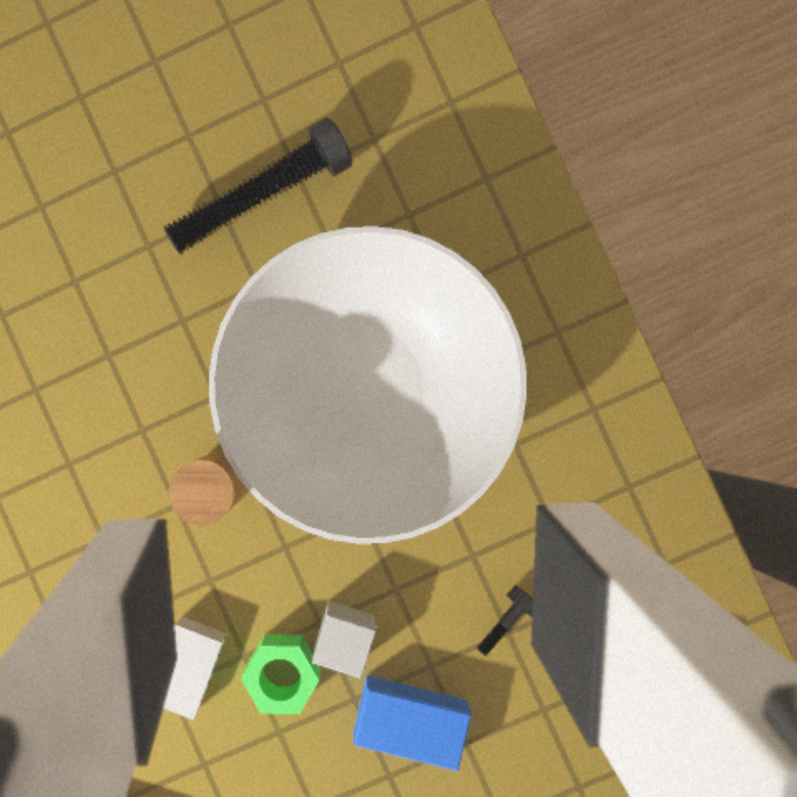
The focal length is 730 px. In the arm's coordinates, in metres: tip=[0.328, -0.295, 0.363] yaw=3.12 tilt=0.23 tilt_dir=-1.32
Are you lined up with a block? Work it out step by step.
Block: at (193, 666)
Spot straight below the gripper: (351, 443)
Gap right in the image ~ -0.096 m
Gap up in the image ~ -0.125 m
Image right, in the arm's axes = (cos(yaw), sin(yaw)) = (cos(3.12), sin(3.12)) = (-1.000, 0.022)
Image up, in the arm's axes = (-sin(yaw), cos(yaw)) = (-0.022, -1.000)
Move = gap right * image right + gap up * image up = -0.096 * (-1.000, 0.022) + (-0.125) * (-0.022, -1.000) = (0.099, 0.123) m
Goal = tip + move = (0.328, -0.295) + (0.099, 0.123) = (0.427, -0.172) m
Length of the move = sqrt(0.099**2 + 0.123**2) = 0.158 m
Lined up (within 0.02 m)? 0.158 >= 0.02, so no
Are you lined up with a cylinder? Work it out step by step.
Cylinder: at (205, 488)
Spot straight below the gripper: (351, 443)
Gap right in the image ~ -0.076 m
Gap up in the image ~ -0.016 m
Image right, in the arm's axes = (cos(yaw), sin(yaw)) = (cos(3.12), sin(3.12)) = (-1.000, 0.022)
Image up, in the arm's axes = (-sin(yaw), cos(yaw)) = (-0.022, -1.000)
Move = gap right * image right + gap up * image up = -0.076 * (-1.000, 0.022) + (-0.016) * (-0.022, -1.000) = (0.076, 0.014) m
Goal = tip + move = (0.328, -0.295) + (0.076, 0.014) = (0.404, -0.281) m
Length of the move = sqrt(0.076**2 + 0.014**2) = 0.077 m
Lined up (within 0.02 m)? 0.077 >= 0.02, so no
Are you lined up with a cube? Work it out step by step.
Cube: at (344, 640)
Spot straight below the gripper: (351, 443)
Gap right in the image ~ -0.009 m
Gap up in the image ~ -0.107 m
Image right, in the arm's axes = (cos(yaw), sin(yaw)) = (cos(3.12), sin(3.12)) = (-1.000, 0.022)
Image up, in the arm's axes = (-sin(yaw), cos(yaw)) = (-0.022, -1.000)
Move = gap right * image right + gap up * image up = -0.009 * (-1.000, 0.022) + (-0.107) * (-0.022, -1.000) = (0.011, 0.107) m
Goal = tip + move = (0.328, -0.295) + (0.011, 0.107) = (0.339, -0.188) m
Length of the move = sqrt(0.011**2 + 0.107**2) = 0.108 m
Lined up (within 0.02 m)? 0.108 >= 0.02, so no
